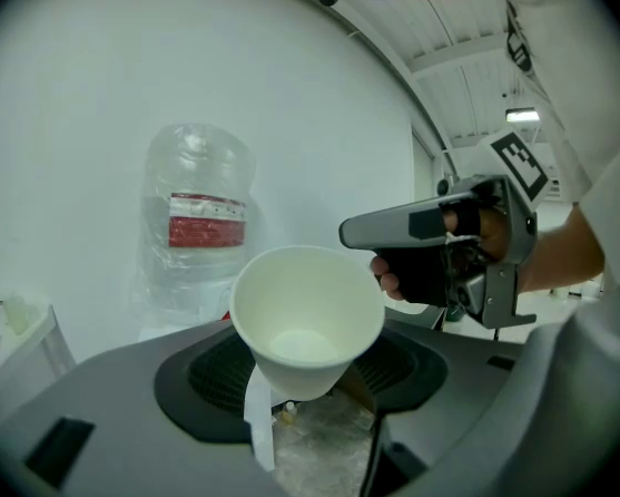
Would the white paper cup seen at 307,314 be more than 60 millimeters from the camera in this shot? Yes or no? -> yes
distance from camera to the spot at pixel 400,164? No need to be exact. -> Estimated at 122 centimeters.
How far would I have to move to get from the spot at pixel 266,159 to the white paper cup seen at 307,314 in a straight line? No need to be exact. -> Straight line: 63 centimeters.
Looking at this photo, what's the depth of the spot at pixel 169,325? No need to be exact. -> 28 centimeters or so.
